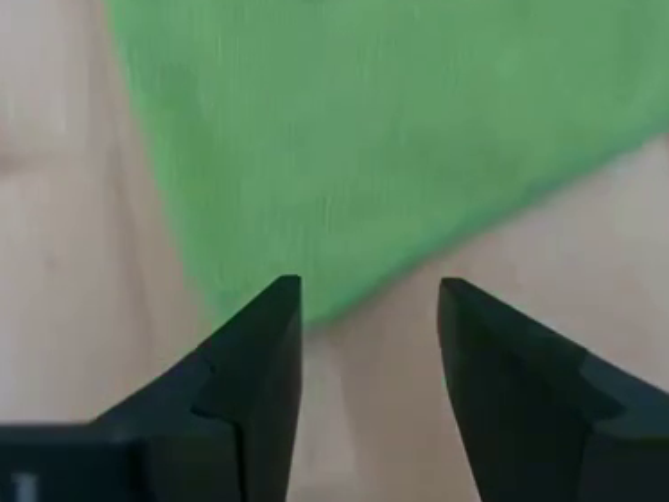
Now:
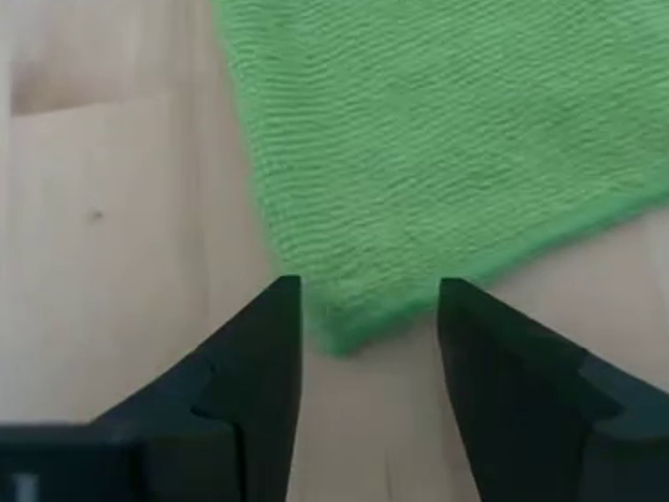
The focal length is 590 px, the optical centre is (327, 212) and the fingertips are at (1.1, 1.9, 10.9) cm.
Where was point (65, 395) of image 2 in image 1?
[44, 403]
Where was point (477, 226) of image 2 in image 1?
[360, 243]
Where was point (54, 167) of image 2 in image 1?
[10, 225]
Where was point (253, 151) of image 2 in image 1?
[171, 192]
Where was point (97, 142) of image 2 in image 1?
[43, 202]
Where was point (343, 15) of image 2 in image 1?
[238, 72]
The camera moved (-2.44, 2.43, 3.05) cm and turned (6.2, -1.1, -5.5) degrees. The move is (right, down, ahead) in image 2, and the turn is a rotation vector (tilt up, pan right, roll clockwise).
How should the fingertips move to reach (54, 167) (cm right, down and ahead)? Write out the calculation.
Same point in image 1: (10, 225)
Lens distortion: small
With the camera's turn undone = (10, 225) rotated by (-6.2, 1.1, 5.5) degrees = (20, 259)
Disparity in y = 259 - 167 = 92 px
Pixels from centre = 259 - 212 = 47 px
Depth = (focal length * move down - pixels from centre * move ahead) / disparity = (590 * 2.43 - 47 * 3.05) / 92 = (1433.7 - 143.35) / 92 = 1290.35 / 92 = 14.0 cm
Right of the camera = (x - centre x) * depth / focal length = (54 - 327) * 14.0 / 590 = -6.5 cm
Down from the camera = (y - centre y) * depth / focal length = (167 - 212) * 14.0 / 590 = -1.1 cm
Offset = (right, down, depth) - fingertips = (-6.5, -1.1, 14.0) - (1.1, 1.9, 10.9) = (-7.6, -3.0, 3.1) cm
Between the fingers? no
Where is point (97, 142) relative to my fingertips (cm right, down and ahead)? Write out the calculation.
Same point in image 1: (43, 202)
Lens distortion: small
With the camera's turn undone = (43, 202) rotated by (-6.2, 1.1, 5.5) degrees = (56, 239)
Disparity in y = 239 - 142 = 97 px
Pixels from centre = 239 - 212 = 27 px
Depth = (focal length * move down - pixels from centre * move ahead) / disparity = (590 * 2.43 - 27 * 3.05) / 97 = (1433.7 - 82.35) / 97 = 1351.35 / 97 = 13.9 cm
Right of the camera = (x - centre x) * depth / focal length = (97 - 327) * 13.9 / 590 = -5.4 cm
Down from the camera = (y - centre y) * depth / focal length = (142 - 212) * 13.9 / 590 = -1.6 cm
Offset = (right, down, depth) - fingertips = (-5.4, -1.6, 13.9) - (1.1, 1.9, 10.9) = (-6.5, -3.5, 3.0) cm
Between the fingers? no
